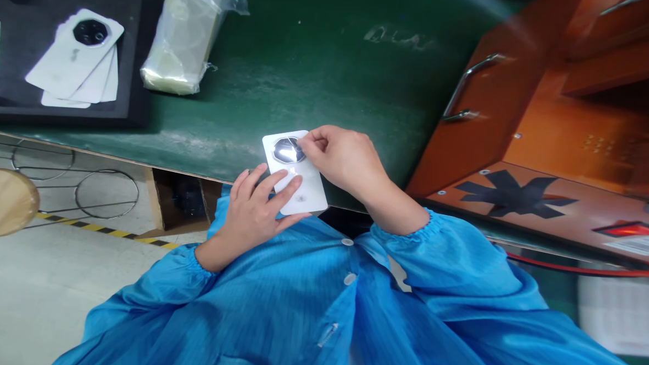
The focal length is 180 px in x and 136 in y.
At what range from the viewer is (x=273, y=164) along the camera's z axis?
10.44 inches

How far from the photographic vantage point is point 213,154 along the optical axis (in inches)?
9.15

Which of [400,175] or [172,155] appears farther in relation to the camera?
[400,175]

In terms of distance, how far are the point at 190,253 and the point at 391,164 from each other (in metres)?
0.36

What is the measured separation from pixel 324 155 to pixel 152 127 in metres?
0.27

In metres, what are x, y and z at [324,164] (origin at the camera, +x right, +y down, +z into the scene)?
(-0.001, -0.029, 0.226)

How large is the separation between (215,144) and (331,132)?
16.8 cm

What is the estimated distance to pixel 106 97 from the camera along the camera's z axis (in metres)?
0.16

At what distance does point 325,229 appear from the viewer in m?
0.38

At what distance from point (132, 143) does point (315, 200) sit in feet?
1.04

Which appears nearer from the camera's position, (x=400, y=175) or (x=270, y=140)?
(x=270, y=140)

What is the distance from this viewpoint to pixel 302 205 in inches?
11.12

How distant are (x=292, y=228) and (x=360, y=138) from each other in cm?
24.3

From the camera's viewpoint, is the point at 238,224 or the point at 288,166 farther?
the point at 288,166

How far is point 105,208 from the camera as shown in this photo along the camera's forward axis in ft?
2.24

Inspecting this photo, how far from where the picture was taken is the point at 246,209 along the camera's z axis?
231mm

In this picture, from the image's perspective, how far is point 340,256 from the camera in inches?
11.98

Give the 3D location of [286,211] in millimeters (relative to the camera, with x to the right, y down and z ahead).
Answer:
(-58, 60, 276)

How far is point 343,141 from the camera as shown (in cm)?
22.0

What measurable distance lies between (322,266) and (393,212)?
0.14 meters

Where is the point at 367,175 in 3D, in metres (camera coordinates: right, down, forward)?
(0.044, -0.010, 0.225)
